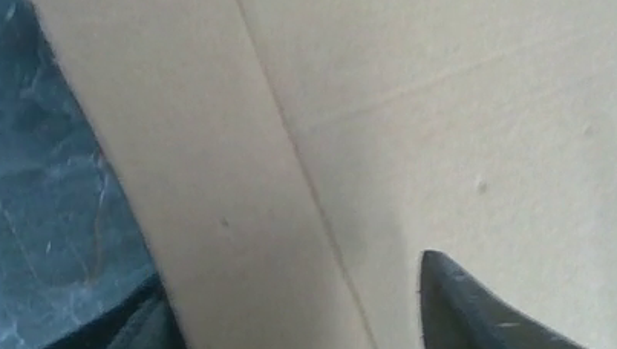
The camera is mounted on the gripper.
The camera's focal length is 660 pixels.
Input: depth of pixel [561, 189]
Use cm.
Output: Around 19 centimetres.
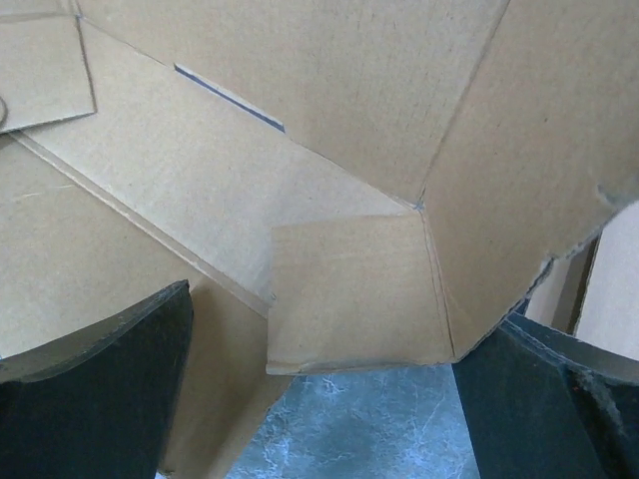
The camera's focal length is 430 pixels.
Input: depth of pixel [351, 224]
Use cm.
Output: Around 18 centimetres.
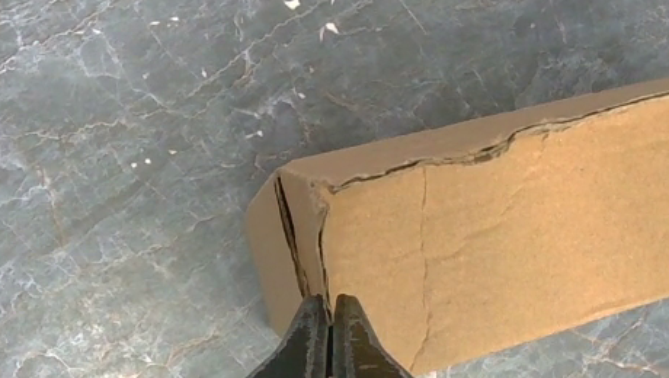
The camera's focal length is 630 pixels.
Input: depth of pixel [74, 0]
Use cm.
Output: Around 33 centimetres.
